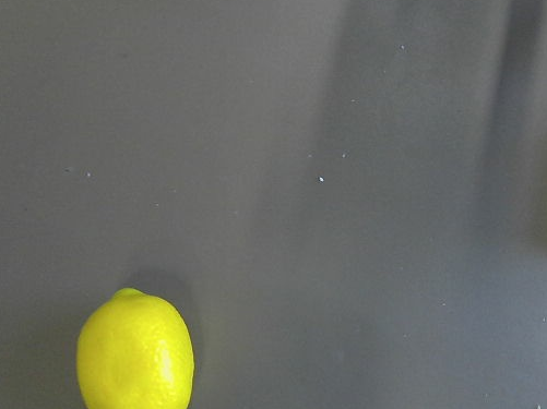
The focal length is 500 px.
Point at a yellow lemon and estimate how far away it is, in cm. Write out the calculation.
Location: (134, 343)
Endpoints: (78, 367), (193, 367)
Span in the image = 193 - 78 = 115 px
Actual span ≈ 6.3 cm
Depth = focal length * actual span / span in the image = 500 * 6.3 / 115 = 27.4 cm
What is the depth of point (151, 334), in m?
0.288
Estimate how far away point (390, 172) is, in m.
0.361
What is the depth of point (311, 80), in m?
0.376
